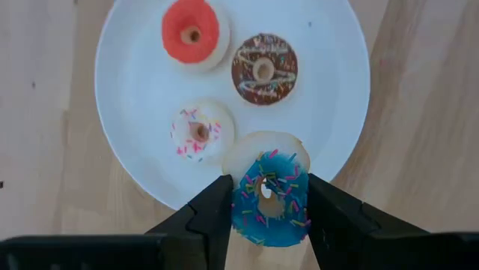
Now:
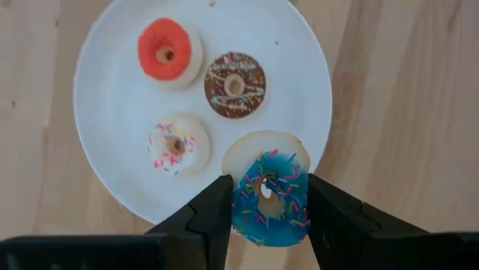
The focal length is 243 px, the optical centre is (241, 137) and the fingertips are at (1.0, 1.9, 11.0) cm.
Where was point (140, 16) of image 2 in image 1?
out of view
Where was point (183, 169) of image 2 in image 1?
[207, 156]
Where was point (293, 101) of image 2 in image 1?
[325, 88]
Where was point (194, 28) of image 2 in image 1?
[221, 6]
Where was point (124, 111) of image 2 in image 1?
[146, 95]
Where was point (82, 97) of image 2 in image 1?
[103, 80]
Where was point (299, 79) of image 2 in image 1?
[333, 64]
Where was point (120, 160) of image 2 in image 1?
[142, 146]
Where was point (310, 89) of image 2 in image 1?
[345, 76]
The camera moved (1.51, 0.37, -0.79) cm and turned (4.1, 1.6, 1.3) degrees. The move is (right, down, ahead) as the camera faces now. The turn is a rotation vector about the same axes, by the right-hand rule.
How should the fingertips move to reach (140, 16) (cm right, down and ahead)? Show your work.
Match in image 1: out of view, so can't triangulate
Depth ≈ 18.8 cm
Right of the camera = (x - centre x) * depth / focal length = (140 - 241) * 18.8 / 243 = -7.8 cm
Down from the camera = (y - centre y) * depth / focal length = (16 - 137) * 18.8 / 243 = -9.4 cm
From the fingertips = (right, down, depth) - fingertips = (-7.8, -9.4, 18.8) - (1.0, 1.9, 11.0) = (-8.8, -11.3, 7.8) cm
Between the fingers? no
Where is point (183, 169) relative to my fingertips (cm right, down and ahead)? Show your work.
Match in image 1: (207, 156)
Lens distortion: small
Without the rotation = (207, 156) rotated by (-4.1, -1.6, -1.3) degrees = (200, 175)
Parallax in x = 200 - 183 = 17 px
Pixels from centre = 200 - 241 = -41 px
Depth = (focal length * move right - pixels from centre * move ahead) / parallax = (243 * 1.51 - (-41) * (-0.79)) / 17 = (366.93 - 32.39) / 17 = 334.54 / 17 = 19.7 cm
Right of the camera = (x - centre x) * depth / focal length = (183 - 241) * 19.7 / 243 = -4.7 cm
Down from the camera = (y - centre y) * depth / focal length = (169 - 137) * 19.7 / 243 = 2.6 cm
From the fingertips = (right, down, depth) - fingertips = (-4.7, 2.6, 19.7) - (1.0, 1.9, 11.0) = (-5.7, 0.7, 8.7) cm
Between the fingers? no
